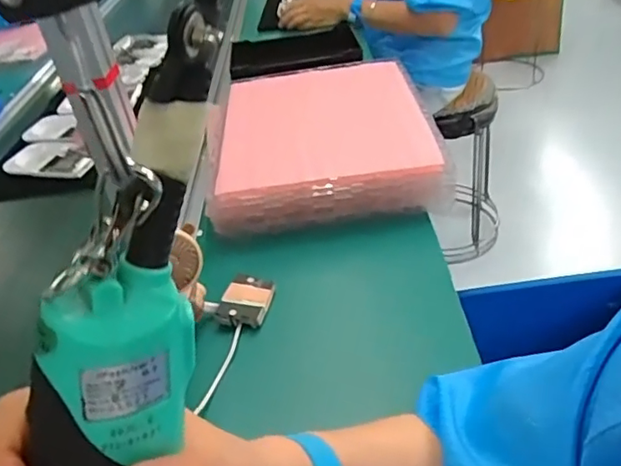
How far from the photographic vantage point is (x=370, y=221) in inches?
26.86

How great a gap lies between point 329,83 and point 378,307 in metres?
0.394

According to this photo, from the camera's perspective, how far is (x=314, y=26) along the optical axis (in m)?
1.247

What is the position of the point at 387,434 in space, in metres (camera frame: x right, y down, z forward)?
(0.047, 0.123, 0.342)

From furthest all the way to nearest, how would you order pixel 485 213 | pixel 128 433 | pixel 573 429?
pixel 485 213 > pixel 573 429 > pixel 128 433

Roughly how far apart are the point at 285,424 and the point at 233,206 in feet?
0.871

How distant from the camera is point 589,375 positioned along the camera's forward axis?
0.270 m

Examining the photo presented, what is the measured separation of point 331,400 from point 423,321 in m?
0.144

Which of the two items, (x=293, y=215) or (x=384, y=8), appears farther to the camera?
(x=384, y=8)

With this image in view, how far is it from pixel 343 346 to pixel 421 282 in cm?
11.9

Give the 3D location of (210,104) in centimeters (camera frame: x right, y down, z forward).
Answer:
(-17.3, -22.2, 96.2)

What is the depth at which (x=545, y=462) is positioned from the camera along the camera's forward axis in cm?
28.5

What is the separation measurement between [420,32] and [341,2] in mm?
190

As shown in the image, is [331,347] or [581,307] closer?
[331,347]

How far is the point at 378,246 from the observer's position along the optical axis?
67.0cm

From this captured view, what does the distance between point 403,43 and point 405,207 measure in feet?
2.420

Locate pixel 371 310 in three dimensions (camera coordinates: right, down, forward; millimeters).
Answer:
(73, 91, 662)

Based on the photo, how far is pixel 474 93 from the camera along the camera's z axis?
1400 mm

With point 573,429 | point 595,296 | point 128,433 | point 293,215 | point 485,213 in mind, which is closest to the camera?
point 128,433

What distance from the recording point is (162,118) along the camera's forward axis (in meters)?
0.140

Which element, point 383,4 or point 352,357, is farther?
point 383,4

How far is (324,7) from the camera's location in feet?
4.026

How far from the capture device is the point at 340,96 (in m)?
0.850
